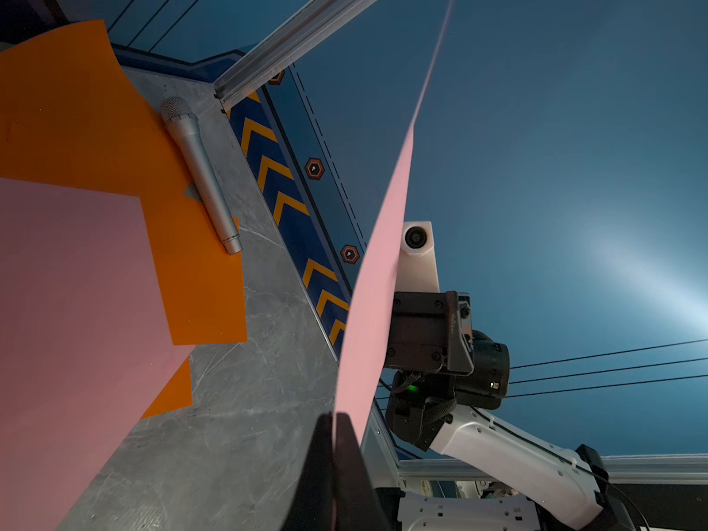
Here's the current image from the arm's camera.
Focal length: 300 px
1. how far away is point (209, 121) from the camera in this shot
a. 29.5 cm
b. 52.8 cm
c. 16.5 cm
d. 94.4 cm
b
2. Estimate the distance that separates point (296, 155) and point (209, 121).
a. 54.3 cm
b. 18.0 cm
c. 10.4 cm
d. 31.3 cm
b
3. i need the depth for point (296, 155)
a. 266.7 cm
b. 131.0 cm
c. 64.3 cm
c
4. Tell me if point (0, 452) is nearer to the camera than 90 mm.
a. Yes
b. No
b
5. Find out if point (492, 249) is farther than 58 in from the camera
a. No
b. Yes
a
